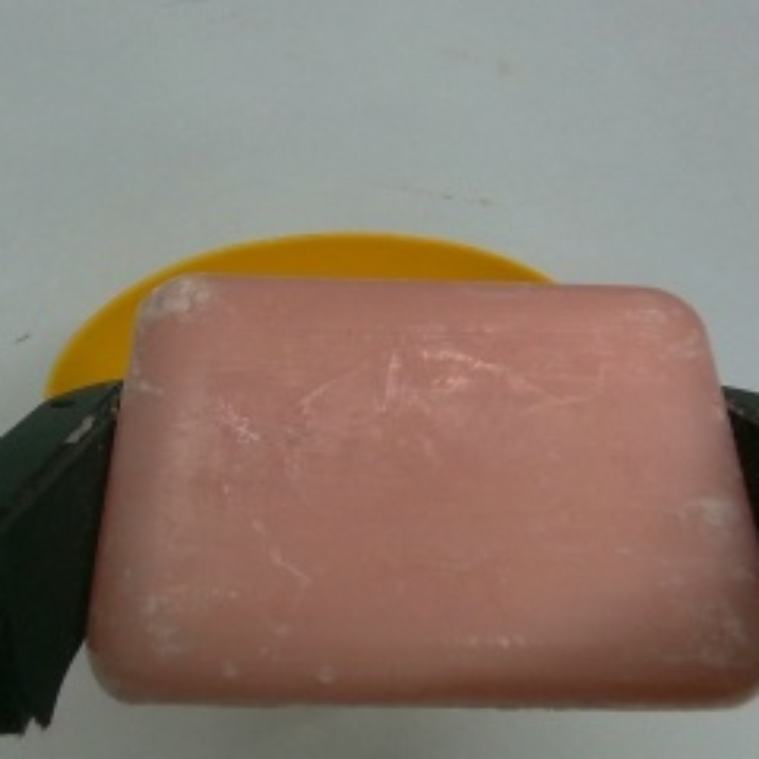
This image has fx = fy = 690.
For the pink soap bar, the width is 4.8 cm.
